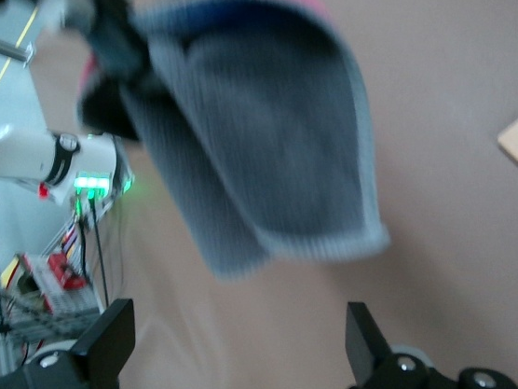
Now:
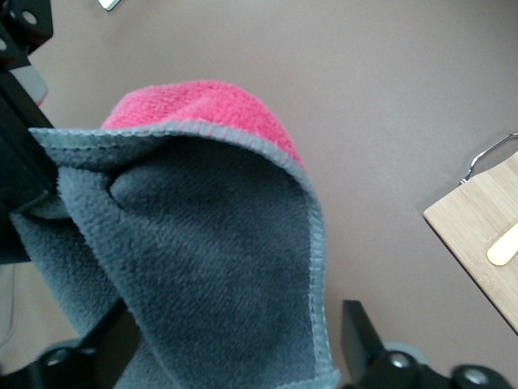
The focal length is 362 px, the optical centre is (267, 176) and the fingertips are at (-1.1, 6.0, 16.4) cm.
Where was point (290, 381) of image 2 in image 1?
[340, 229]
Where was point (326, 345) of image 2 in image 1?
[374, 205]
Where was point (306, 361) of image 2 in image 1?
[355, 216]
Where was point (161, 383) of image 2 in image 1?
[244, 246]
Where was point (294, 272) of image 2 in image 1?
[345, 136]
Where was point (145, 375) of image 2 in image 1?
[231, 235]
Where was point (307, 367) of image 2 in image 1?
[356, 220]
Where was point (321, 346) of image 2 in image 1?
[370, 205]
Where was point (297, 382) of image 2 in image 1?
[346, 231]
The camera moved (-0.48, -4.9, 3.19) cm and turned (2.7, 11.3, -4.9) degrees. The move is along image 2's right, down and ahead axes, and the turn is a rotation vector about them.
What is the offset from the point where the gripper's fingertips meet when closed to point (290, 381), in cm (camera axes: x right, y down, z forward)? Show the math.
Same point in image 1: (340, 229)
Lens distortion: small
With the camera's turn undone = (340, 229) rotated by (-2.7, -11.3, 4.9) degrees = (263, 248)
Shift in y = 248 - 381 = -133 px
Pixels from centre = 248 - 176 = 72 px
Depth = (focal length * move down - pixels from centre * move ahead) / shift = (362 * (-4.9) - 72 * 3.19) / (-133) = (-1773.8 - 229.68) / (-133) = -2003.48 / (-133) = 15.1 cm
Right of the camera = (x - centre x) * depth / focal length = (290 - 267) * 15.1 / 362 = 1.0 cm
Down from the camera = (y - centre y) * depth / focal length = (381 - 176) * 15.1 / 362 = 8.6 cm
Offset = (right, down, depth) - fingertips = (1.0, 8.6, 15.1) - (-1.1, 6.0, 16.4) = (2.1, 2.6, -1.3) cm
If I closed now, would that point be between the fingertips? no
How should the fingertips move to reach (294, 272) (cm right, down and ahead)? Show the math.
Same point in image 1: (345, 136)
Lens distortion: small
With the camera's turn undone = (345, 136) rotated by (-2.7, -11.3, 4.9) degrees = (275, 158)
Shift in y = 158 - 272 = -114 px
Pixels from centre = 158 - 176 = -18 px
Depth = (focal length * move down - pixels from centre * move ahead) / shift = (362 * (-4.9) - (-18) * 3.19) / (-114) = (-1773.8 - (-57.42)) / (-114) = -1716.38 / (-114) = 15.1 cm
Right of the camera = (x - centre x) * depth / focal length = (294 - 267) * 15.1 / 362 = 1.1 cm
Down from the camera = (y - centre y) * depth / focal length = (272 - 176) * 15.1 / 362 = 4.0 cm
Offset = (right, down, depth) - fingertips = (1.1, 4.0, 15.1) - (-1.1, 6.0, 16.4) = (2.2, -2.0, -1.3) cm
If I closed now, would that point be between the fingertips? no
